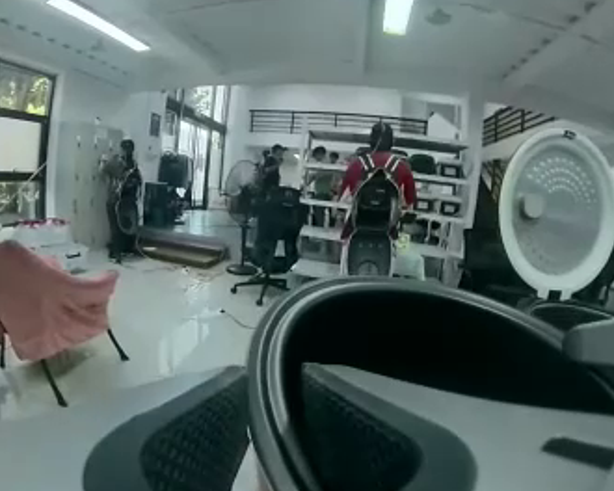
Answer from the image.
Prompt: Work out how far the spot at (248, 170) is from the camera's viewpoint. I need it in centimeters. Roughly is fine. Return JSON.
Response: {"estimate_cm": 439}

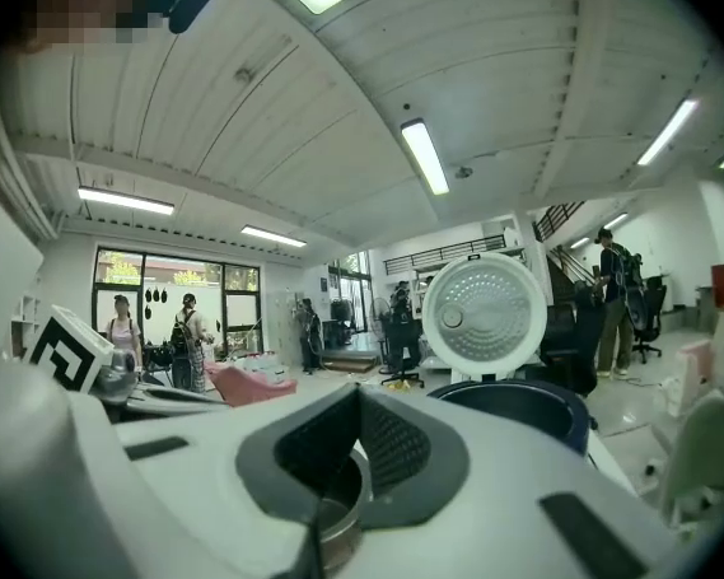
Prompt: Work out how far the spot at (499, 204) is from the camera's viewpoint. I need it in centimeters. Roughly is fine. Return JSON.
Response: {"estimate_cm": 292}

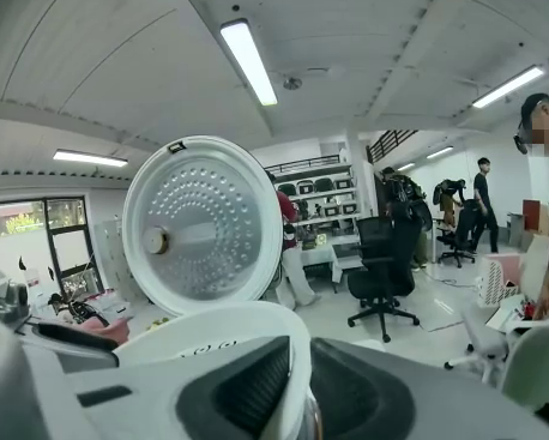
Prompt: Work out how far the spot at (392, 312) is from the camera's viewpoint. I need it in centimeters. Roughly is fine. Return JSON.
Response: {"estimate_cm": 133}

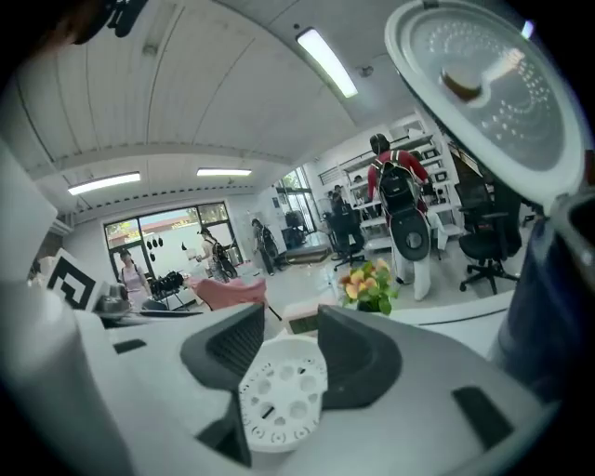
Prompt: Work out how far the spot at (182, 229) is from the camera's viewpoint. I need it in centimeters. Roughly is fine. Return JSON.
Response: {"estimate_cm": 332}

